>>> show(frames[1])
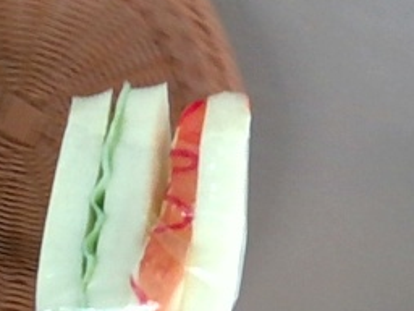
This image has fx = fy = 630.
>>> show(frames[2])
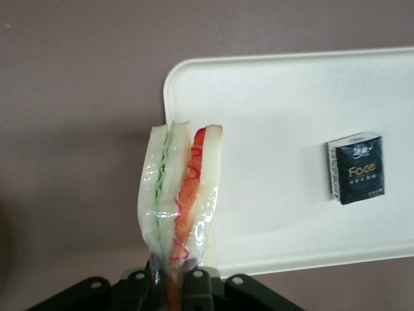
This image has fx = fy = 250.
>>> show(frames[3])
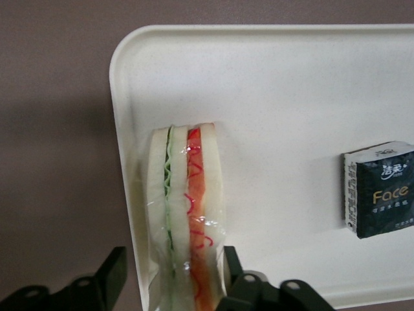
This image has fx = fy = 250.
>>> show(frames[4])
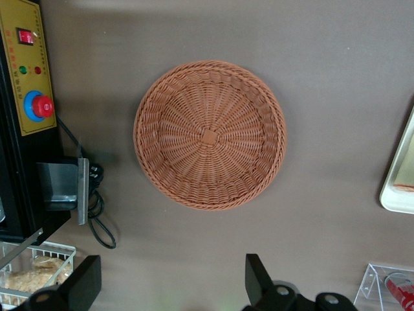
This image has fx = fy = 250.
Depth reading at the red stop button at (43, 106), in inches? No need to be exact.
19 inches.
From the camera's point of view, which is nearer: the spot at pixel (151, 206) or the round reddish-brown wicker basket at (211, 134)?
The round reddish-brown wicker basket at (211, 134).
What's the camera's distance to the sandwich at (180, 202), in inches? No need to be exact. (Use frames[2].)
6 inches.
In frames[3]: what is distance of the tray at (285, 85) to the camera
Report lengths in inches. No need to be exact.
8 inches.
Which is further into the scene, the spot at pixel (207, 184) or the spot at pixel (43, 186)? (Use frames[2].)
The spot at pixel (43, 186).
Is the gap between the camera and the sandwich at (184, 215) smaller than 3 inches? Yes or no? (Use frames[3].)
No.
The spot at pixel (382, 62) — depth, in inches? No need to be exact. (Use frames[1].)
16 inches.
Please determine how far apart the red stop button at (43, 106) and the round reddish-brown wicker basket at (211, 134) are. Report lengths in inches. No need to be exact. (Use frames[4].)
13 inches.
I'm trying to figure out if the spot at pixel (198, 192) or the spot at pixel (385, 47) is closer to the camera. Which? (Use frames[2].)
The spot at pixel (198, 192).
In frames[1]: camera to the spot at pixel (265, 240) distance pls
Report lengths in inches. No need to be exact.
18 inches.
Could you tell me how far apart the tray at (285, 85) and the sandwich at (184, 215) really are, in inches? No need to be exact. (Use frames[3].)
5 inches.
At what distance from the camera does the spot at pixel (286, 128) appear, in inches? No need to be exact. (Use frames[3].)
8 inches.
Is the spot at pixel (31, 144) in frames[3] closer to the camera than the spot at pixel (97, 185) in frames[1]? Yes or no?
No.
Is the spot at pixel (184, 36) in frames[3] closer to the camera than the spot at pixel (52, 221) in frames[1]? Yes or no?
No.
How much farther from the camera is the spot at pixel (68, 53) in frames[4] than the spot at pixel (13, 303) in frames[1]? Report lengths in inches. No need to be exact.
3 inches.
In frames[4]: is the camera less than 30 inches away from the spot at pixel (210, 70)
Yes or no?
Yes.
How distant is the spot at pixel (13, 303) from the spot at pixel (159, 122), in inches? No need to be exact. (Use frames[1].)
12 inches.
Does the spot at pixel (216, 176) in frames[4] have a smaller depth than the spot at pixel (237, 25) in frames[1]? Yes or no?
No.
